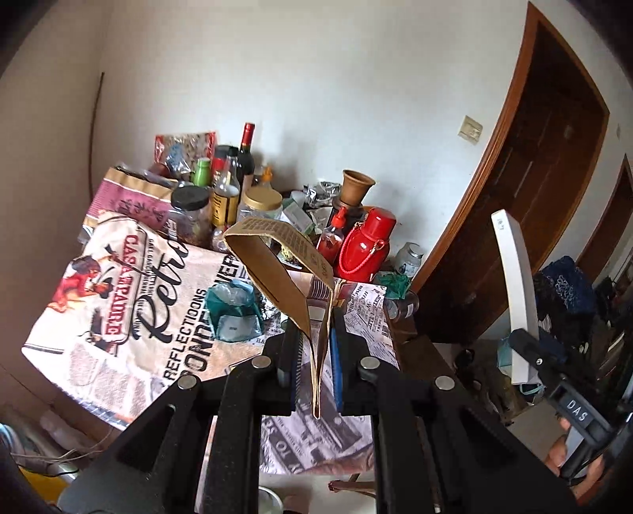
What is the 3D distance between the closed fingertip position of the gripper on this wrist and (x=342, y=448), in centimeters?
30.5

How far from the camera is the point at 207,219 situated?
536mm

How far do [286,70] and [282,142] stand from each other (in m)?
0.231

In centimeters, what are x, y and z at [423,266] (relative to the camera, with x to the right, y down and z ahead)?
(46.7, 4.8, 99.9)

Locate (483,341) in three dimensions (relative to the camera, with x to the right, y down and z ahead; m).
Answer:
(1.194, 0.620, 1.368)

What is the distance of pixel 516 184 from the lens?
113.6cm

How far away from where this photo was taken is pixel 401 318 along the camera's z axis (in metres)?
0.848

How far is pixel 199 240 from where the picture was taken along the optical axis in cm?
51.2

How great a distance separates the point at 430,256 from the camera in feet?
3.152

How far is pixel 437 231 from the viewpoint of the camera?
895 millimetres

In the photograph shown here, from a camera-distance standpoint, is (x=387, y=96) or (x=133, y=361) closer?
(x=133, y=361)

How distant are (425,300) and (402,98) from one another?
5.339 ft

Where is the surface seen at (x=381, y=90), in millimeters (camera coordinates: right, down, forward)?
(193, -491, 589)

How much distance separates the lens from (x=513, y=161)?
113.1cm

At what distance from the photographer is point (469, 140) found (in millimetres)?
656

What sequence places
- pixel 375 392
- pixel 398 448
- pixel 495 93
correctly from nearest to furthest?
pixel 398 448 < pixel 375 392 < pixel 495 93

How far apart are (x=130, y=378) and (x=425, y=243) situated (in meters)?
1.029

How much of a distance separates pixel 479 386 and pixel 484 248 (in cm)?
92.4

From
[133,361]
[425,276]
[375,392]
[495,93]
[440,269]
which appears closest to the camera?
[375,392]

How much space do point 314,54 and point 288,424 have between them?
0.858 metres

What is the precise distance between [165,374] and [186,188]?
15.07 inches

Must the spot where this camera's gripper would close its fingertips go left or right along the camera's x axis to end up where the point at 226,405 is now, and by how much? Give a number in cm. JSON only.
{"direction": "left", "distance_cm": 2.5}

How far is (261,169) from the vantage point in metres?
0.664

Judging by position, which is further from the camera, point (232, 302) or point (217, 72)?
point (217, 72)

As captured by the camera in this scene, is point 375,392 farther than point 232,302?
No

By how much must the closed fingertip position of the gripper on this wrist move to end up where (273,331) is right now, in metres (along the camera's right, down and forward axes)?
(-0.079, 0.106, 0.297)

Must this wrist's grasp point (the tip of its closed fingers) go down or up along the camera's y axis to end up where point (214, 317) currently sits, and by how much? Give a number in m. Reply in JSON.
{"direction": "down", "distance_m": 0.069}
